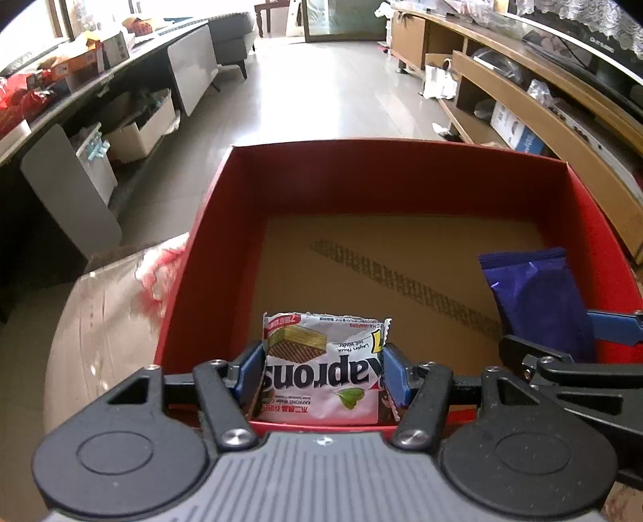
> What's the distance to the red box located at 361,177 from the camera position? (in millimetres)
216 millimetres
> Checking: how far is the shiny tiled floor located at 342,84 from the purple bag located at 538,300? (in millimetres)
1336 millimetres
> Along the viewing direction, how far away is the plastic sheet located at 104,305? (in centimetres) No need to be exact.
21 centimetres
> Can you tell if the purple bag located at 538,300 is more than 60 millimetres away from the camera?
Yes
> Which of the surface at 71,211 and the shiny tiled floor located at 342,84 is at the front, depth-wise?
The surface at 71,211
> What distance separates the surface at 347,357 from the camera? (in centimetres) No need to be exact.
13 centimetres
